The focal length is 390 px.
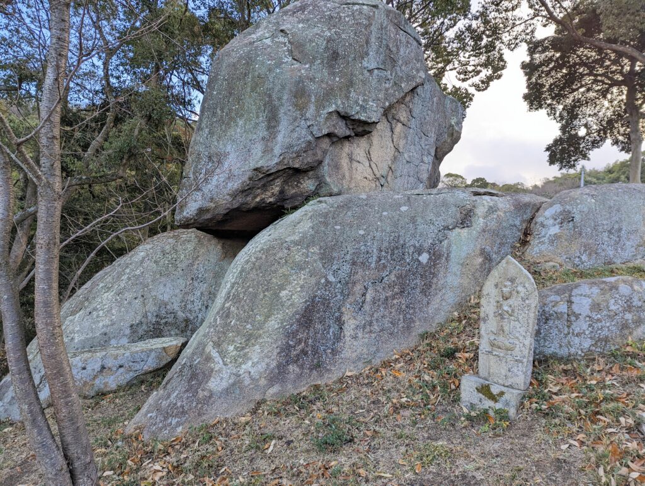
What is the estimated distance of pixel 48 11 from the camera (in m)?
4.37

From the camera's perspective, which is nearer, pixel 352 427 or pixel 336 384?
pixel 352 427

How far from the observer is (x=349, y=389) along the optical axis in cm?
536

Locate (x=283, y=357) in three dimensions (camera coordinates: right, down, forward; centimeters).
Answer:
(-56, 167, 562)

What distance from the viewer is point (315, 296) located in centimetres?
605

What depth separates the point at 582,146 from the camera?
18.9 metres

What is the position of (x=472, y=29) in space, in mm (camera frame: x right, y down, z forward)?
(6254, -8863, 16078)

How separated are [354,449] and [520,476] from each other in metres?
1.66

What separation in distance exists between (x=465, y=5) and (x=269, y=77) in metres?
10.5

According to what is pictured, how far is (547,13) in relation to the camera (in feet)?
50.8

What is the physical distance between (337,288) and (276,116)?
12.3ft

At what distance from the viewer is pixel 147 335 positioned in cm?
822

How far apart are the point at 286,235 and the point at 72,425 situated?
3963mm

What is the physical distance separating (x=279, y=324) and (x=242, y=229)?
142 inches

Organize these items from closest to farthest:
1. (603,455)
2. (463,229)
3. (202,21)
(603,455) → (463,229) → (202,21)

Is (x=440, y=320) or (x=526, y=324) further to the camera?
(x=440, y=320)

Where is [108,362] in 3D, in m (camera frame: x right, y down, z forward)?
(-3.91, 2.17, 7.04)

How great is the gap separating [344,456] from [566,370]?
2.88m

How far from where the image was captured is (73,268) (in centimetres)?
1312

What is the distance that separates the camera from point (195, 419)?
5.27 metres

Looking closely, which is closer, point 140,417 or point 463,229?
point 140,417

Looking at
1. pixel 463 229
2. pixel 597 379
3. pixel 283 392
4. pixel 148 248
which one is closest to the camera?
pixel 597 379

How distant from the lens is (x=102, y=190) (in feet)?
40.6
